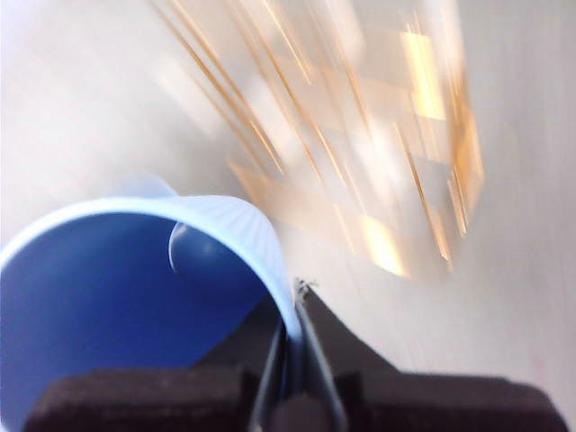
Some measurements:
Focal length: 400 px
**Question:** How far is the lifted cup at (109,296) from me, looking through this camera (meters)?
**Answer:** 0.167 m.

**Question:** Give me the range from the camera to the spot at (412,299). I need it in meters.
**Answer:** 0.370 m.

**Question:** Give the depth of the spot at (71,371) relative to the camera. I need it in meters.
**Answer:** 0.140 m.

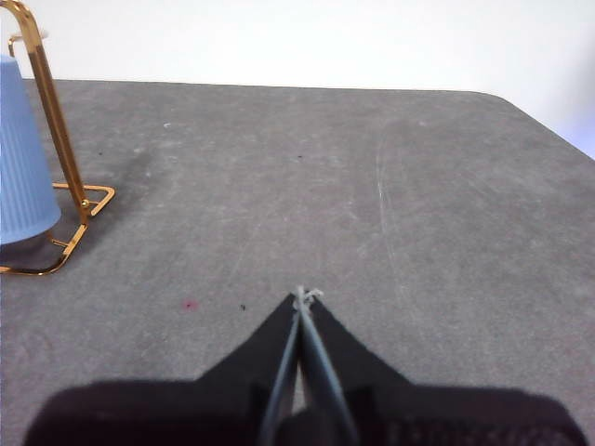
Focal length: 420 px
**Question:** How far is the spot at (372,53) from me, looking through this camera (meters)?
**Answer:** 0.707 m.

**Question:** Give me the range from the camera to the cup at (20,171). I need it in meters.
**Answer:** 0.264 m.

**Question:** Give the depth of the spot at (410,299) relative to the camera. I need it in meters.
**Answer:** 0.303 m.

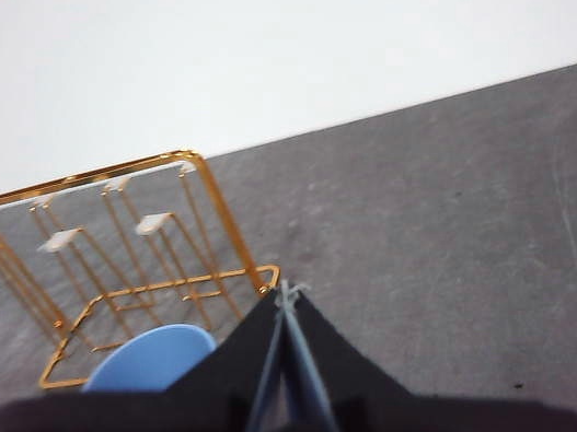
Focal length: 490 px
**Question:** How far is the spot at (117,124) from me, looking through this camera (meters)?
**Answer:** 0.842 m.

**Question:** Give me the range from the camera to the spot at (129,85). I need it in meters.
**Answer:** 0.803 m.

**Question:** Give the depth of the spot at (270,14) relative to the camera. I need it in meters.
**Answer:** 0.719 m.

